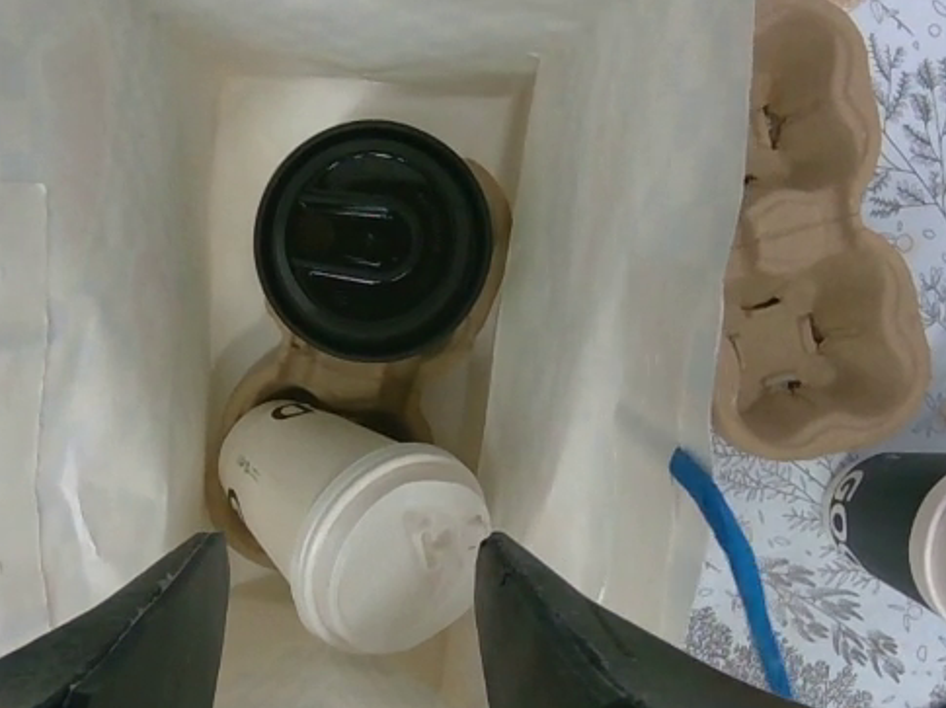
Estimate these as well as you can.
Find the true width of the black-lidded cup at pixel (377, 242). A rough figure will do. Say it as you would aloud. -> Nine centimetres.
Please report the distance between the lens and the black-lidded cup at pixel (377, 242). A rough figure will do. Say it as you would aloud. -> Thirty-one centimetres.
